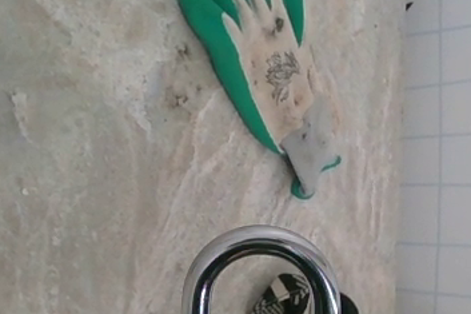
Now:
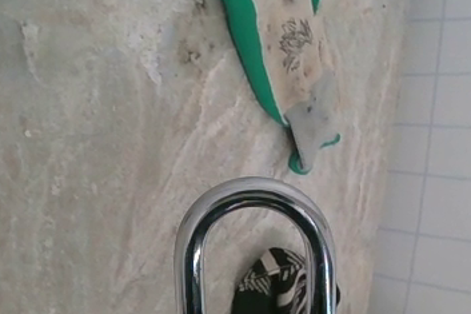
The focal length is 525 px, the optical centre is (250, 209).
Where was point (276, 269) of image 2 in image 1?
[286, 294]
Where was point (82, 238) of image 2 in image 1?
[86, 283]
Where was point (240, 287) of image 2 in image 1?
out of view
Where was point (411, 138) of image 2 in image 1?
[422, 150]
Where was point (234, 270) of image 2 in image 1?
[244, 300]
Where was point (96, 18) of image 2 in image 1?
[82, 78]
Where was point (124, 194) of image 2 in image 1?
[124, 237]
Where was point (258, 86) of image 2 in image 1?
[249, 120]
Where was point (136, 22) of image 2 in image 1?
[121, 76]
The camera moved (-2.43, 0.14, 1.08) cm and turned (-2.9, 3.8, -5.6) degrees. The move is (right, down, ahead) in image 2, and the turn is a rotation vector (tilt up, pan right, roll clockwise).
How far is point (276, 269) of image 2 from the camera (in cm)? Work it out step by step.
Same point in image 1: (286, 294)
Lens distortion: small
With the camera's turn undone = (286, 294) rotated by (2.9, -3.8, 5.6) degrees = (244, 268)
Parallax in x = 244 - 276 = -32 px
Pixels from centre = 244 - 250 = -6 px
Depth = (focal length * move right - pixels from centre * move ahead) / parallax = (525 * (-2.43) - (-6) * 1.08) / (-32) = (-1275.75 - (-6.48)) / (-32) = -1269.27 / (-32) = 39.7 cm
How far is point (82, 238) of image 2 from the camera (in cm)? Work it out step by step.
Same point in image 1: (86, 283)
Lens distortion: small
With the camera's turn undone = (86, 283) rotated by (2.9, -3.8, 5.6) degrees = (43, 239)
Parallax in x = 43 - 82 = -39 px
Pixels from centre = 43 - 250 = -207 px
Depth = (focal length * move right - pixels from centre * move ahead) / parallax = (525 * (-2.43) - (-207) * 1.08) / (-39) = (-1275.75 - (-223.56)) / (-39) = -1052.19 / (-39) = 27.0 cm
